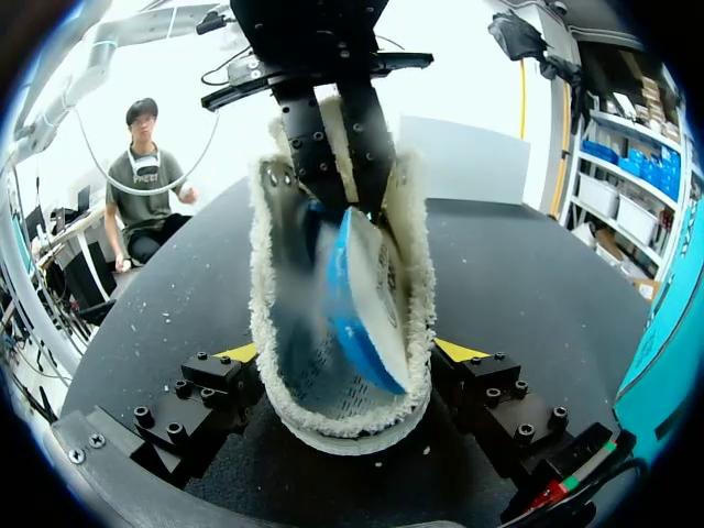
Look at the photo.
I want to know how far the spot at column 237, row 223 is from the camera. 12 inches
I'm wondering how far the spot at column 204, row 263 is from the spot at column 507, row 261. 13 inches
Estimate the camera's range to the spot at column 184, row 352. 5 inches
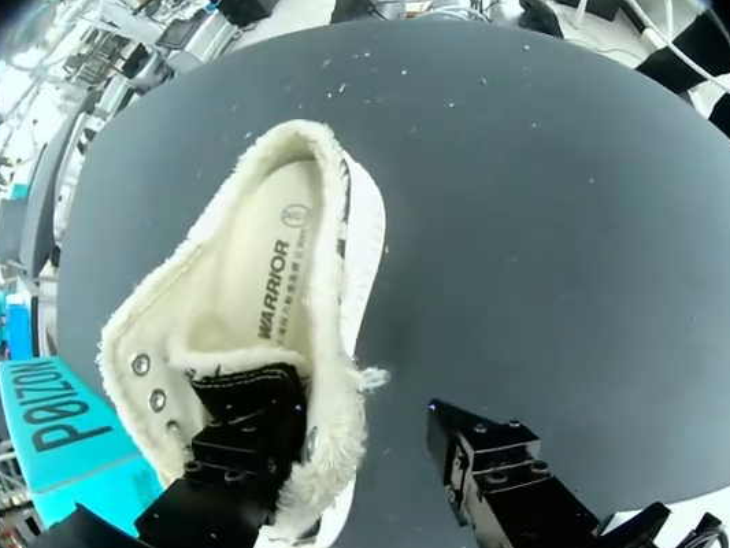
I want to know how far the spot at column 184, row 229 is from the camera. 7 inches
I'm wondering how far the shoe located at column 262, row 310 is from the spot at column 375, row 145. 4 inches
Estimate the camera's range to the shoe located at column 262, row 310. 4 inches
